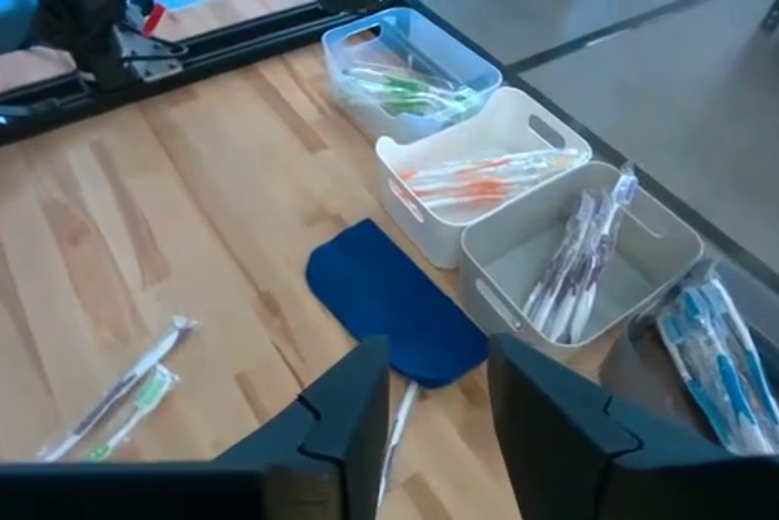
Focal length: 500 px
What is the projected distance from the fingertips to the toothbrush at (721,303) along the approach direction? I need it in cm. Number only. 29.4
